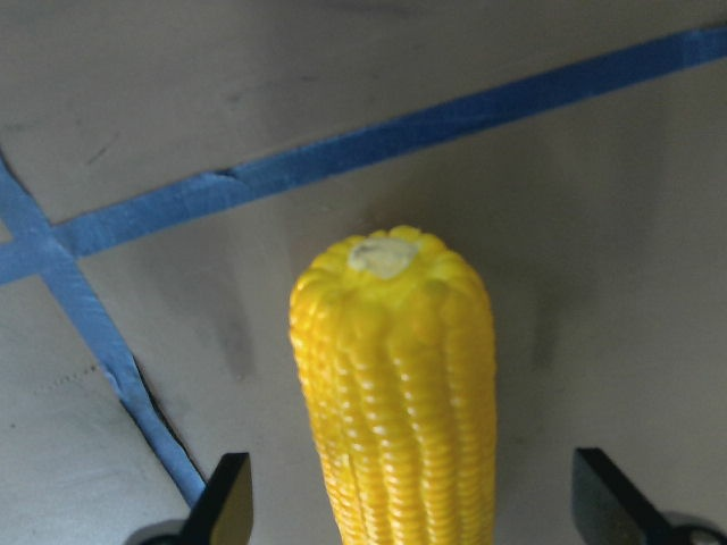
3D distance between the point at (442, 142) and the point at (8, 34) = 10.2 centimeters
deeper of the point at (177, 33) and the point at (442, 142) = The point at (442, 142)
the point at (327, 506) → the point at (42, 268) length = 12.8 centimeters
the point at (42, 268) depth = 13.8 centimeters
